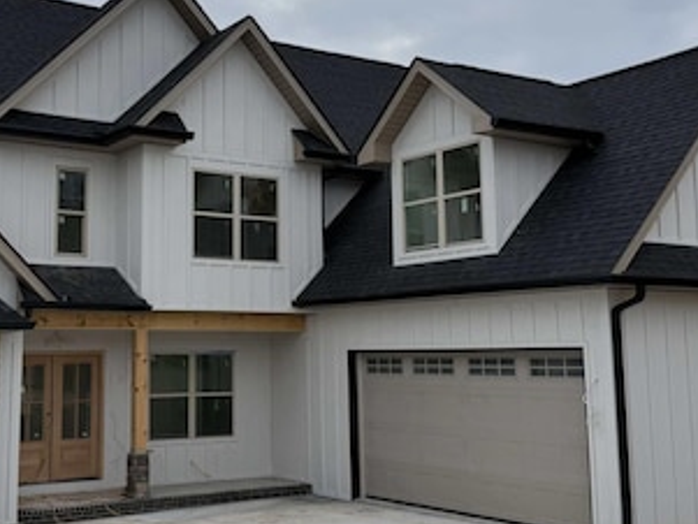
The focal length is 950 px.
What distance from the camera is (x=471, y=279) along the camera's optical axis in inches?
496

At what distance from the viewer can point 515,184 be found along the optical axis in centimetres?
1312

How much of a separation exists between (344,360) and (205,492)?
2931 mm

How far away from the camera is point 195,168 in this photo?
584 inches

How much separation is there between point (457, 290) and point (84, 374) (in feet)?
19.6

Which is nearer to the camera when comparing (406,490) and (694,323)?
(694,323)

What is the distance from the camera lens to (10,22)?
51.1 ft

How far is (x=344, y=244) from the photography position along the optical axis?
1603 cm

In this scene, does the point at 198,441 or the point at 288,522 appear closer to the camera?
the point at 288,522

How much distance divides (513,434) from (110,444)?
6.13 m

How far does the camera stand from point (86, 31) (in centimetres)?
1438

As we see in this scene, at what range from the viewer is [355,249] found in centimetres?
1560

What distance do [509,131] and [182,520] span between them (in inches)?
269

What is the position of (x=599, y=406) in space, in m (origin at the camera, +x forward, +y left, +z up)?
(11.35, -2.84, -1.65)

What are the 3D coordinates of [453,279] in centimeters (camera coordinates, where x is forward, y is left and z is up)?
(1290, -137, -22)

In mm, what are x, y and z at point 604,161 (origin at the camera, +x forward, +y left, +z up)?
(13016, -3362, 1351)

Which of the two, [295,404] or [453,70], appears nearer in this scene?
[453,70]

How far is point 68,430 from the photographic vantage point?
47.1 ft

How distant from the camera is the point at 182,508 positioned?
13.9 metres

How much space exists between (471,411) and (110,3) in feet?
27.6
